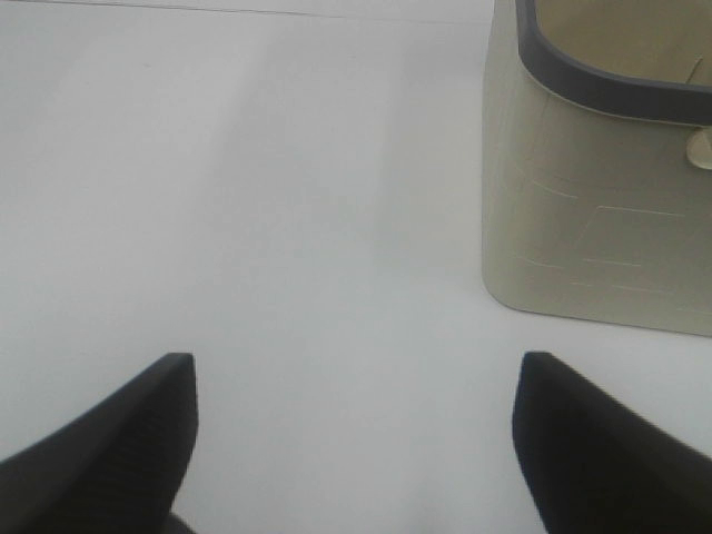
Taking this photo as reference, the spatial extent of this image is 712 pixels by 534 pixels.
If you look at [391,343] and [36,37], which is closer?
[391,343]

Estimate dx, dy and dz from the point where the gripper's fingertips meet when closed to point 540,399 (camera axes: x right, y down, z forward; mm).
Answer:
(35, -2, -13)

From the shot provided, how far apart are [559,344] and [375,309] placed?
0.129 m

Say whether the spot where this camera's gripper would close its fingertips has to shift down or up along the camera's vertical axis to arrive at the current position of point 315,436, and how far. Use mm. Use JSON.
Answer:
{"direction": "down", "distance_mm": 84}

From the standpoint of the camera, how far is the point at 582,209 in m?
0.308

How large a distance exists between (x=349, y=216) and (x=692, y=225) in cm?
24.1

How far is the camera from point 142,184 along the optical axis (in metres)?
0.465

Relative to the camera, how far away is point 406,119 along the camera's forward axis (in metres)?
0.535

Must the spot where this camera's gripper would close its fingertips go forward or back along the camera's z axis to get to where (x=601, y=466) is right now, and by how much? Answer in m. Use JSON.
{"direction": "back", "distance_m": 0.035}

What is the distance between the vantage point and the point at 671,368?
37.9 centimetres

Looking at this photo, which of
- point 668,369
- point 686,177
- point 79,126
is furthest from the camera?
point 79,126

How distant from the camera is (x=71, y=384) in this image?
356 millimetres

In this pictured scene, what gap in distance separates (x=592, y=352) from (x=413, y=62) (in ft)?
1.160

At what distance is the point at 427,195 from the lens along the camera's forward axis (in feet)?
1.556

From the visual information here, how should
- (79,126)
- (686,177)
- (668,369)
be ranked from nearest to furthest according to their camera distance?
1. (686,177)
2. (668,369)
3. (79,126)

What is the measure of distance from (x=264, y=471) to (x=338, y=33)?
47.1cm

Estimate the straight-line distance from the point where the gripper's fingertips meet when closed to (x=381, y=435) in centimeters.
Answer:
23.9

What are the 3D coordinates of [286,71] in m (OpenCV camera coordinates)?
(-0.071, -0.180, 0.571)

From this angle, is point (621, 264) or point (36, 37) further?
point (36, 37)

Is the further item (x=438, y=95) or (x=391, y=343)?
(x=438, y=95)

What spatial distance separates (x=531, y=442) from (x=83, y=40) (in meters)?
0.620

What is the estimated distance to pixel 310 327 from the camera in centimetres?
38.8

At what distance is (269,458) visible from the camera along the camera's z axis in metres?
0.332

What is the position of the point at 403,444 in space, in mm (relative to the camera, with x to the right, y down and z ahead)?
(29, 120, 341)

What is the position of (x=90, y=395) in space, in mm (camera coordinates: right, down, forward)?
(-166, 92, 352)

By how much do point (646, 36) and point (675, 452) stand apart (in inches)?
19.41

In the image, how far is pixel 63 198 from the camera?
45.2 centimetres
